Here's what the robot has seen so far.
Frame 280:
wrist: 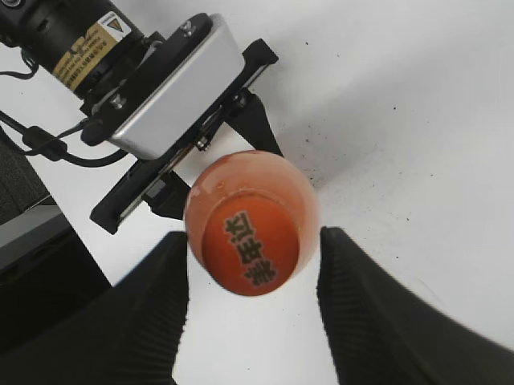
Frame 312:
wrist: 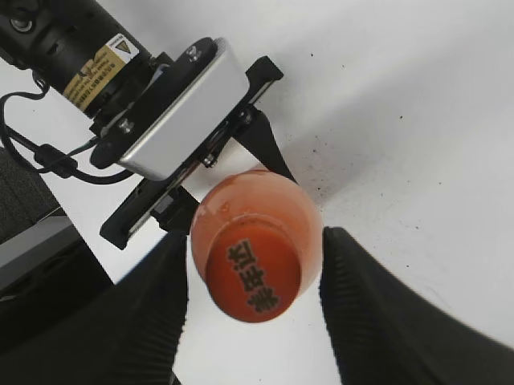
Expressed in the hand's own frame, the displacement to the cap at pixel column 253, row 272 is 0.1 centimeters left, 0.0 centimeters down and 0.5 centimeters back.
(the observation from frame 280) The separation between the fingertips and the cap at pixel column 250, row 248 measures 0.8 centimeters.
